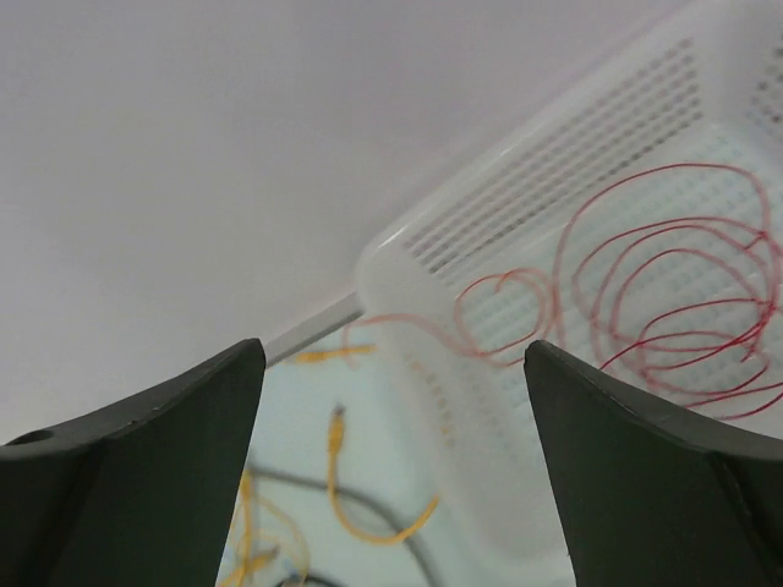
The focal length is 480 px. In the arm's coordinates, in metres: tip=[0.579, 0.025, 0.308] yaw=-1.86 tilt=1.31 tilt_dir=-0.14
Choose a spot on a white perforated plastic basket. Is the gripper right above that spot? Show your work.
White perforated plastic basket: pixel (691, 94)
Going straight down, the gripper lands at: (576, 431)
Gap right in the image ≈ 0.130 m
Gap up in the image ≈ 0.240 m
Image right, in the arm's axes = (cos(yaw), sin(yaw)) = (cos(-1.86), sin(-1.86)) = (-0.285, -0.958)
Image up, in the arm's axes = (-sin(yaw), cos(yaw)) = (0.958, -0.285)
Move = gap right × image right + gap up × image up = 0.130 × (-0.285, -0.958) + 0.240 × (0.958, -0.285) = (0.193, -0.193) m
New position = tip + move = (0.579, 0.025) + (0.193, -0.193) = (0.772, -0.168) m
Distance to move = √(0.193² + (-0.193)²) = 0.273 m
Lined up (within 0.02 m)? 0.273 ≥ 0.02, so no
